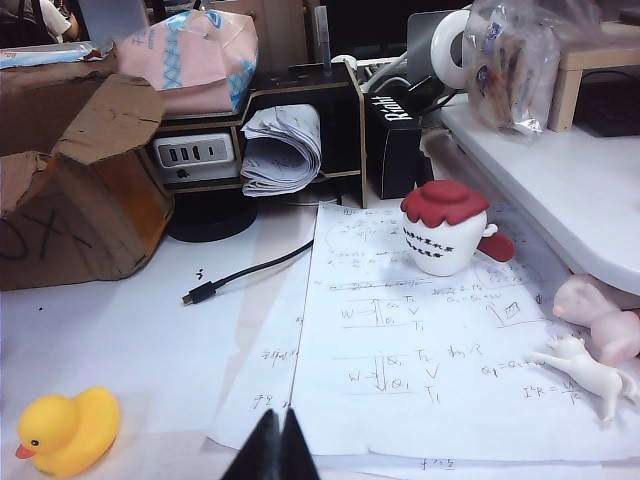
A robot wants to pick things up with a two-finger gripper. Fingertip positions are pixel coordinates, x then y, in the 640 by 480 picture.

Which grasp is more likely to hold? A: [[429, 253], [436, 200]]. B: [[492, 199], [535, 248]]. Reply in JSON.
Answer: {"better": "A", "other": "misses"}

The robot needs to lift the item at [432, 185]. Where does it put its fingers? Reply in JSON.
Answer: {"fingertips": [[391, 218], [492, 237]]}

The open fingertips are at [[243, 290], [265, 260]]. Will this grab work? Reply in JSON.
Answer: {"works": false, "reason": "slips"}

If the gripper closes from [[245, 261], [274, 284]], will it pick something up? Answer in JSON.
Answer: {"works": true}

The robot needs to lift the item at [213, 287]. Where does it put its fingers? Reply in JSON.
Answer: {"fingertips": [[230, 272], [255, 291]]}

